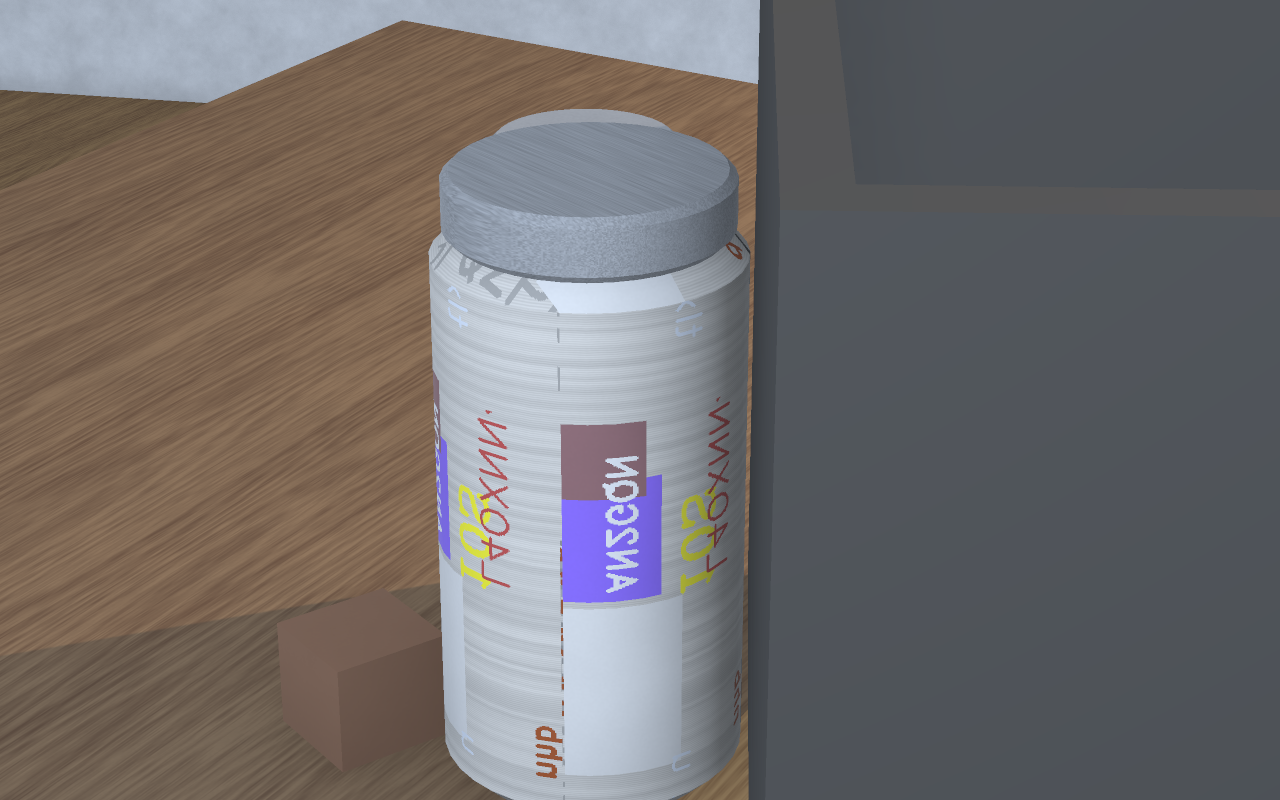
Quick one: point (908, 207) nearer the lens than the jar at pixel (590, 460)? (yes/no)
yes
Quick one: point (874, 105) nearer the lens than point (637, 365)? (yes/no)
no
Quick one: point (1160, 425) nearer the lens than point (175, 581)? (yes/no)
yes
